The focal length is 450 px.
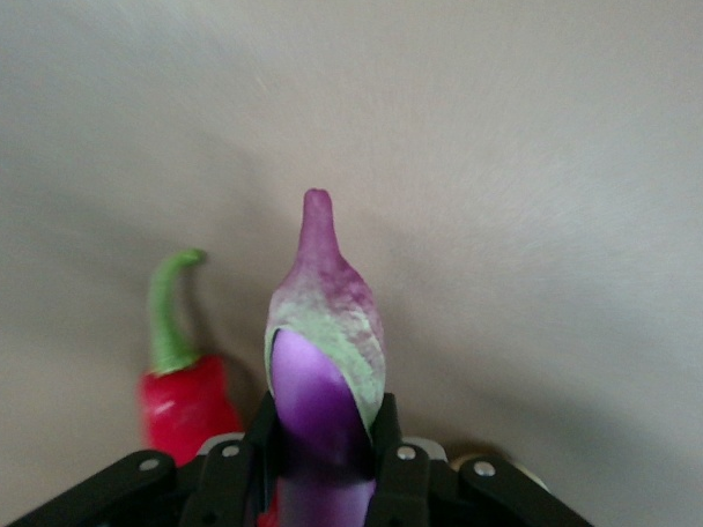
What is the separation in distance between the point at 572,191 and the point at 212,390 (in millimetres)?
173

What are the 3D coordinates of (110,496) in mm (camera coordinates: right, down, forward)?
(-53, 51, 97)

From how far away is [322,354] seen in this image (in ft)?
0.41

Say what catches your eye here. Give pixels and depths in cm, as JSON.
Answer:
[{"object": "eggplant", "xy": [322, 378], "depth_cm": 12.4}]

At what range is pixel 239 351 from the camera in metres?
0.20

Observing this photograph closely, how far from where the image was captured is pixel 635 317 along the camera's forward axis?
8.03 inches

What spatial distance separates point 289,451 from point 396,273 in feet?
0.29

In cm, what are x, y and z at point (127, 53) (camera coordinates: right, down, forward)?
(-8.5, -8.0, 17.1)

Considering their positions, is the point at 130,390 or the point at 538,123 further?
the point at 130,390

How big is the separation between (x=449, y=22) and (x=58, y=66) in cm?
15.0

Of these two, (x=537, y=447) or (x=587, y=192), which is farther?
(x=537, y=447)

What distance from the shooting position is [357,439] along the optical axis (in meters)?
0.13

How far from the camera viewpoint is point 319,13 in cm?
16.8

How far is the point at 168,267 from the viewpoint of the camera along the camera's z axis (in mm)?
190

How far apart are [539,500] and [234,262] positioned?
14.3 centimetres

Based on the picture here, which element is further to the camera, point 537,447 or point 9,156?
point 537,447

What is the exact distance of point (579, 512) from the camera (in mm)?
234

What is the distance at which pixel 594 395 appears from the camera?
0.21 m
